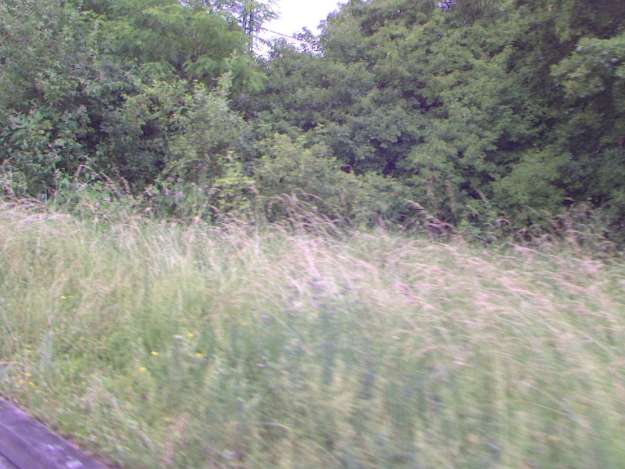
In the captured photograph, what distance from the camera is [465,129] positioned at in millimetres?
9804

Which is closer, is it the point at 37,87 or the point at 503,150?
the point at 37,87

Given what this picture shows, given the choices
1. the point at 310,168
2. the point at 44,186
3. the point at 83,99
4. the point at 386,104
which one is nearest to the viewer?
the point at 310,168

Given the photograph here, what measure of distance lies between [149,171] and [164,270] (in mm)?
4785

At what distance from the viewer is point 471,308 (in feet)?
14.9

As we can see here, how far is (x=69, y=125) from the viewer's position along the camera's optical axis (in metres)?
9.09

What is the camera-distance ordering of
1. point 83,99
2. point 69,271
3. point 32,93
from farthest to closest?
point 83,99 → point 32,93 → point 69,271

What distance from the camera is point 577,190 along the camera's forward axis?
938cm

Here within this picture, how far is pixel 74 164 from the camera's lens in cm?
941

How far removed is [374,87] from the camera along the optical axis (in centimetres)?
1171

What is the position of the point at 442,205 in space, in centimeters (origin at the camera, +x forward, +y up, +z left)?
(998, 51, -239)

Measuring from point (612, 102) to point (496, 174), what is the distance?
239cm

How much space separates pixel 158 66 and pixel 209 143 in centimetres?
249

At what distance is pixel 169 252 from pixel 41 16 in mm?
5922

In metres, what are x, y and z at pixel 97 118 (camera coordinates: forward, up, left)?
(9.92, 1.95, 3.69)

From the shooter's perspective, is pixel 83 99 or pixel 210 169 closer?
pixel 210 169

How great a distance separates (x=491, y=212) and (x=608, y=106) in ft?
7.94

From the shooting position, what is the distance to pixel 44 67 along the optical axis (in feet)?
30.4

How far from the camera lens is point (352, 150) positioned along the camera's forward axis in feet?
33.9

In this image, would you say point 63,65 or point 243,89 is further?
point 243,89

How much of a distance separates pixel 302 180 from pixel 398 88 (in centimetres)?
485

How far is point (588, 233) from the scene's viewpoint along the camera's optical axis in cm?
844

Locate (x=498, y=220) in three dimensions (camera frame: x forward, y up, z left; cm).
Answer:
(944, 24, -324)
